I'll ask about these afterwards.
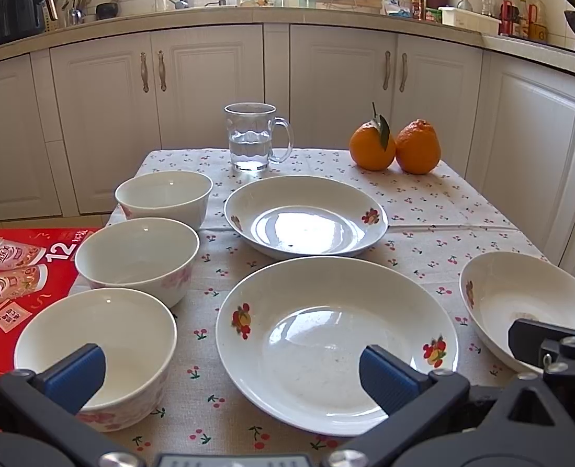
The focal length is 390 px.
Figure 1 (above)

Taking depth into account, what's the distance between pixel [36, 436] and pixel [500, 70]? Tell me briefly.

Looks like 151.4 centimetres.

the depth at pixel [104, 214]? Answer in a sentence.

It's roughly 140.2 centimetres from the lens.

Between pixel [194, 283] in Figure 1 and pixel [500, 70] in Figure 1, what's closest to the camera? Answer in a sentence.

Pixel [194, 283] in Figure 1 is closest.

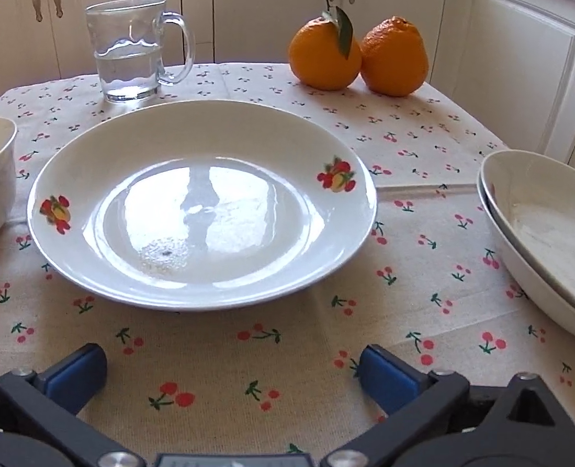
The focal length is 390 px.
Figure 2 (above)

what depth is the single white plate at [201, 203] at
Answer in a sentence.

Its depth is about 22.3 centimetres.

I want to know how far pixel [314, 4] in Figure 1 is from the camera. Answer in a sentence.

That's 130.3 centimetres.

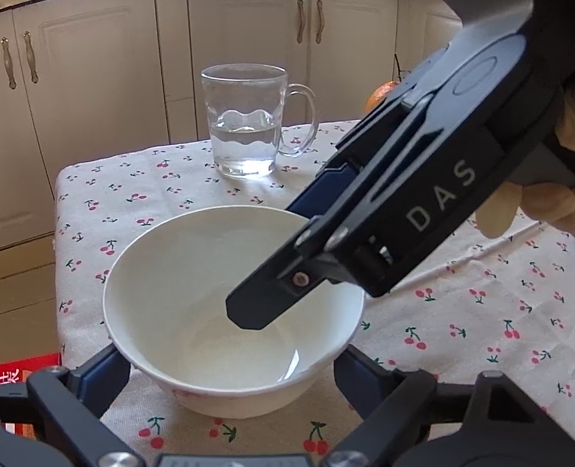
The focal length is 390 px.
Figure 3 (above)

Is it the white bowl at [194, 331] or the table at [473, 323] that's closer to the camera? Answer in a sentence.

That would be the white bowl.

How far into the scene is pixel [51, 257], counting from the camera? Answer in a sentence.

Pixel [51, 257] sits about 103.7 centimetres away.

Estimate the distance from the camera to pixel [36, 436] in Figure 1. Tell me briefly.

Maybe 5.9 centimetres.

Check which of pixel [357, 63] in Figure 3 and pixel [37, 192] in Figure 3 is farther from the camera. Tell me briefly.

Pixel [357, 63] in Figure 3, I'd say.

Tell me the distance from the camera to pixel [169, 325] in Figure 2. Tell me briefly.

Around 15.8 centimetres.

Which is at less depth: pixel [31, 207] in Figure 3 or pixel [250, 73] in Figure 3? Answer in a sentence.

Pixel [250, 73] in Figure 3 is closest.

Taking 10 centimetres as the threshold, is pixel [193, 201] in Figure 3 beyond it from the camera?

Yes.

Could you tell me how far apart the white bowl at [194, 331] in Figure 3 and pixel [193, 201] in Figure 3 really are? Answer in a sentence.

That's roughly 16.0 centimetres.

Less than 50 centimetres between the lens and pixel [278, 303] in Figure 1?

Yes.

